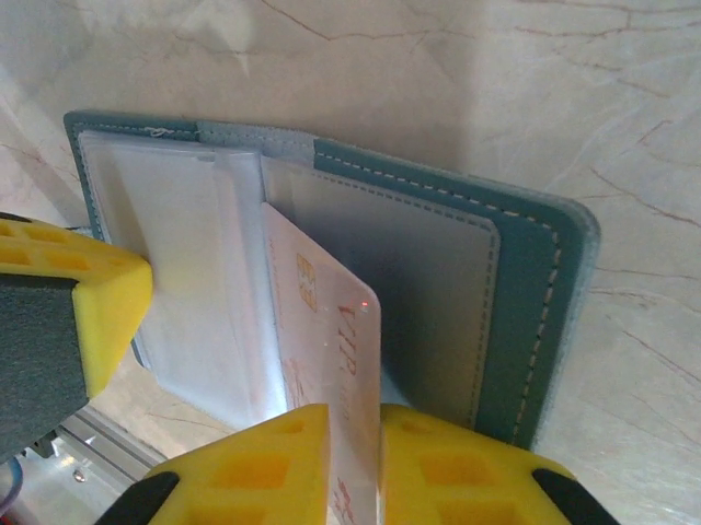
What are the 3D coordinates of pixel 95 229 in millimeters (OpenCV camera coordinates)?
(-88, -12, 151)

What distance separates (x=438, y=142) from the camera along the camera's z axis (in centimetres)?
8.7

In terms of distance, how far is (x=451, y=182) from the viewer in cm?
8.2

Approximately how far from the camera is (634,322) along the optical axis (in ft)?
0.273

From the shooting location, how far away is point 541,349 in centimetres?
8.5

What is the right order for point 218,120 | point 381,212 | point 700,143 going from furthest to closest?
point 218,120 → point 381,212 → point 700,143

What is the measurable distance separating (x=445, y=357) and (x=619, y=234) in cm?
4.2

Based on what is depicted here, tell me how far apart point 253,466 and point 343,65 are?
0.079 meters

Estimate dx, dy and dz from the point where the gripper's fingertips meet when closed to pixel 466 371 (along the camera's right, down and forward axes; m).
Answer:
(0.025, -0.011, 0.002)

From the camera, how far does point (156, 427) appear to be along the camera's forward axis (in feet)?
0.699

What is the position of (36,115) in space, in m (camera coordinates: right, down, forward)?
(-0.109, -0.052, 0.150)

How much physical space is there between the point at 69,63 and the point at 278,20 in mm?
80

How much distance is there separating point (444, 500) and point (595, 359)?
53mm

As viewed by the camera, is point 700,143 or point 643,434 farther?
point 643,434

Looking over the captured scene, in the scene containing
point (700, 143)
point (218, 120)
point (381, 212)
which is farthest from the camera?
point (218, 120)

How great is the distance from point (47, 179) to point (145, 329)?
71mm

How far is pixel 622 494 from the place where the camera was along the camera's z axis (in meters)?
0.101

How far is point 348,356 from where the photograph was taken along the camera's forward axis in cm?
8.6

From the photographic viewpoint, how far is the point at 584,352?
0.091m

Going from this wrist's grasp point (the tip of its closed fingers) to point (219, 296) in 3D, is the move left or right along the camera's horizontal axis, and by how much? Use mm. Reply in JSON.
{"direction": "left", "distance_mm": 38}

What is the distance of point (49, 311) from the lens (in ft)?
0.320

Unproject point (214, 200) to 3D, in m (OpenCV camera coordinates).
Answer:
(-0.034, -0.016, 0.111)

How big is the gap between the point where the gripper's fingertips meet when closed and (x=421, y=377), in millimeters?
21

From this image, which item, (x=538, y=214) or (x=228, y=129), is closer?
(x=538, y=214)

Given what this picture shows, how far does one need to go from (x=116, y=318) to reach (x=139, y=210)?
3.3 cm

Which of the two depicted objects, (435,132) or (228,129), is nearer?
(435,132)

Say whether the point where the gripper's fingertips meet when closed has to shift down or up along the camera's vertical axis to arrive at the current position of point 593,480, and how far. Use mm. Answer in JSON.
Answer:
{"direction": "down", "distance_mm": 17}
